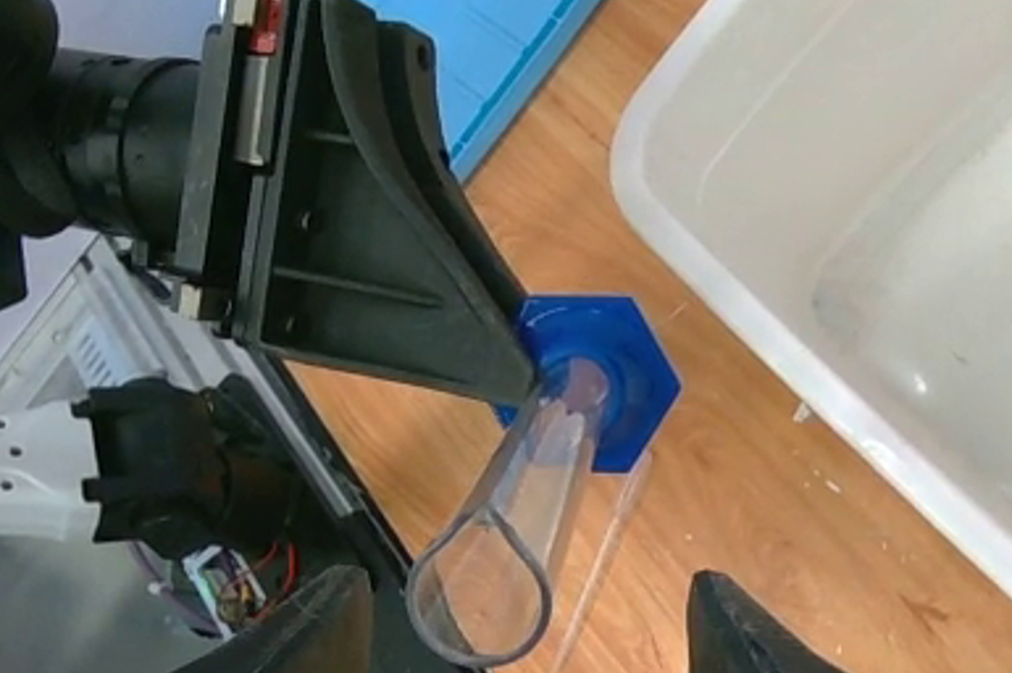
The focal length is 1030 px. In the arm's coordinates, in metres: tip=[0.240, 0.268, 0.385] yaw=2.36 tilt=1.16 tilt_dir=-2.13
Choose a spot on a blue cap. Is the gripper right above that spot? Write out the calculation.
Blue cap: at (605, 332)
Where the gripper would land: (540, 595)
Gap right in the image: about -0.039 m, ignoring height (the point only appears right of the landing spot because of the viewpoint)
Gap up in the image: about 0.085 m
Image right, in the arm's axes = (cos(yaw), sin(yaw)) = (cos(2.36), sin(2.36)) = (-0.710, 0.704)
Image up, in the arm's axes = (-sin(yaw), cos(yaw)) = (-0.704, -0.710)
Move = gap right * image right + gap up * image up = -0.039 * (-0.710, 0.704) + 0.085 * (-0.704, -0.710) = (-0.032, -0.088) m
Goal = tip + move = (0.240, 0.268) + (-0.032, -0.088) = (0.208, 0.180) m
Distance to move = sqrt((-0.032)^2 + (-0.088)^2) = 0.094 m
Lined up (within 0.02 m)? 0.094 >= 0.02, so no
